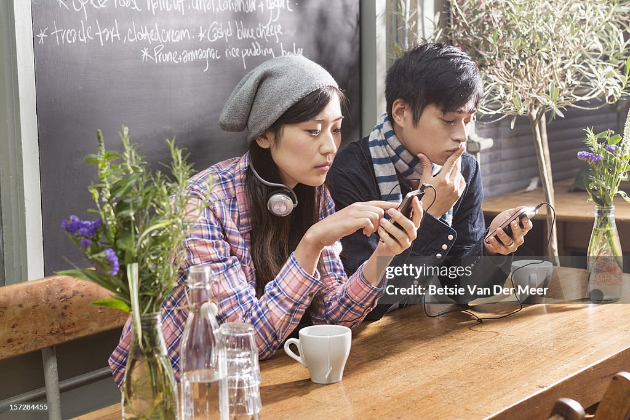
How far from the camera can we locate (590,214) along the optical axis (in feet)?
9.90

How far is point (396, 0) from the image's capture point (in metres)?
2.73

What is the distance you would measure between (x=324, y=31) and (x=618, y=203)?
1829 mm

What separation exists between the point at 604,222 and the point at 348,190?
2.15ft

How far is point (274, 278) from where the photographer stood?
4.91 feet

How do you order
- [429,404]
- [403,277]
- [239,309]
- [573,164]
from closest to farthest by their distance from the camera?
[429,404] < [239,309] < [403,277] < [573,164]

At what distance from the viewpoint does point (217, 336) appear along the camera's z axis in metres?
0.89

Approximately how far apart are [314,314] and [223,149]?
810mm

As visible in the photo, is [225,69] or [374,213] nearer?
[374,213]

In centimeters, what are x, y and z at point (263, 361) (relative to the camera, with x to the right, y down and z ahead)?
(-10, 29, 131)

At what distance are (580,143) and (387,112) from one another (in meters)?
2.58

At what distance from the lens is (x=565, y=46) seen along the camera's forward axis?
2404mm

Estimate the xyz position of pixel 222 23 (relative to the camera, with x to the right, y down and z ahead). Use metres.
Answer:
(-0.29, -0.58, 2.11)

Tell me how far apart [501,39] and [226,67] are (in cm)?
107

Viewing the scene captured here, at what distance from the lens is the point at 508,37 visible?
2494 millimetres

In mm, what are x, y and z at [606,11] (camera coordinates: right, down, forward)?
(1051, -713, 2434)

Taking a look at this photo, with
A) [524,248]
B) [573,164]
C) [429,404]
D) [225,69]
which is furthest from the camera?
[573,164]

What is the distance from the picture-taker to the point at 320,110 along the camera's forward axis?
1510 millimetres

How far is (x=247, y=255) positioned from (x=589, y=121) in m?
3.30

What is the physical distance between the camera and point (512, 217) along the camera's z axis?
1.76m

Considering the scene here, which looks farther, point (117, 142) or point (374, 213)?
point (117, 142)

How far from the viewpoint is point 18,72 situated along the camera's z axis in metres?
1.63

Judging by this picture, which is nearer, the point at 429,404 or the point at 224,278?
the point at 429,404
